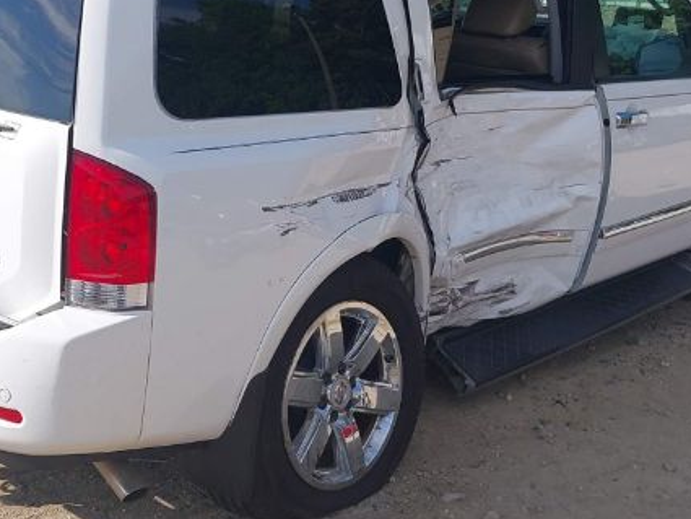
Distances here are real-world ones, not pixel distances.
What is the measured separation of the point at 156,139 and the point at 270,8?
24.5 inches

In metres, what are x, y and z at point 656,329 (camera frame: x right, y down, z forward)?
(1.55, 0.34, 5.57)

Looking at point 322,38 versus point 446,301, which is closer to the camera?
point 322,38

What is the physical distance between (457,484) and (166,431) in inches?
50.4

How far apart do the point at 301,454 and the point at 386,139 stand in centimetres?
103

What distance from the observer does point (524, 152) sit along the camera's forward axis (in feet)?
13.7

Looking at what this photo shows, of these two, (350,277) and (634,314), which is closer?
(350,277)

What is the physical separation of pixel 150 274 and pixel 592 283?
266cm

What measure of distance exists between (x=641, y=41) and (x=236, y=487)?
290cm

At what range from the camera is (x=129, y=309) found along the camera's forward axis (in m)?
2.80

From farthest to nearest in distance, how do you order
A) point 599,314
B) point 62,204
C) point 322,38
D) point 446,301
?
1. point 599,314
2. point 446,301
3. point 322,38
4. point 62,204

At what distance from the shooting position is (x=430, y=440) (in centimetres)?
418

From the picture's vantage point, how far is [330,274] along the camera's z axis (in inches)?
131

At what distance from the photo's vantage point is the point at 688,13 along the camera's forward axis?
17.2ft

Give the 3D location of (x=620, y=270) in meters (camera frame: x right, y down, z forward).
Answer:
(1.26, 0.05, 5.06)

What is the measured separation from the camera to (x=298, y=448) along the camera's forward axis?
3.44m

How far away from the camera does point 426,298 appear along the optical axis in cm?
387

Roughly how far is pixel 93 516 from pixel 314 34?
1692 millimetres

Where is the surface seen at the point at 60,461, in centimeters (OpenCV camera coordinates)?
(-76, 54, 293)

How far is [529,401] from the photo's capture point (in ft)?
15.1

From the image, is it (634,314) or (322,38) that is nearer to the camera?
(322,38)

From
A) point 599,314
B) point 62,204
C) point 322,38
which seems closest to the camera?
point 62,204

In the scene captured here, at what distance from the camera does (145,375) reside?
2867 mm
